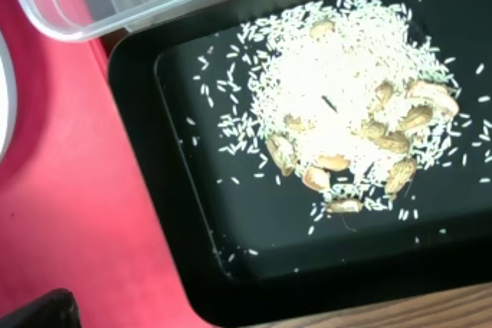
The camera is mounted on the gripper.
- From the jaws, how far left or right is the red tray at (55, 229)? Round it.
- Left by 18 centimeters.
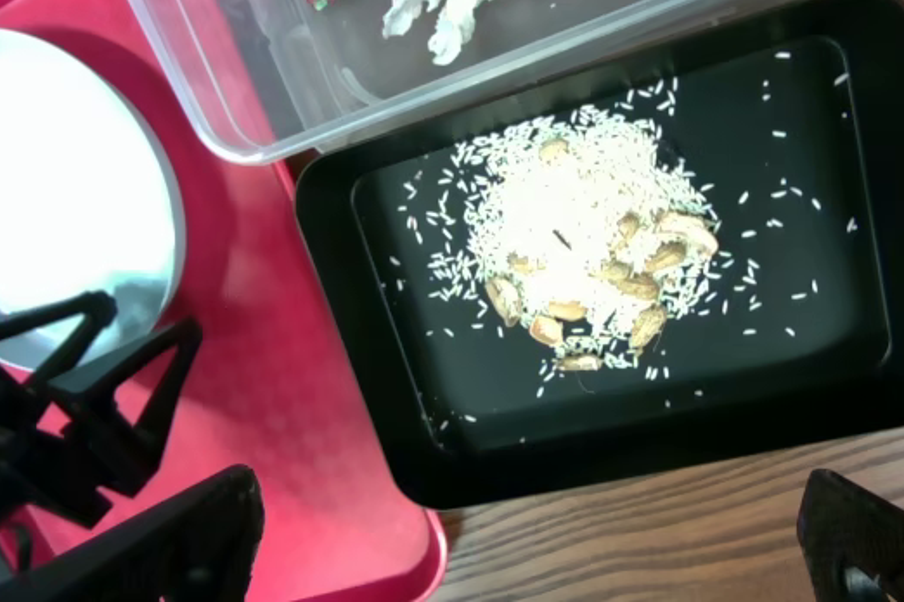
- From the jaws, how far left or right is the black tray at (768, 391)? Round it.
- Right by 12 centimeters.
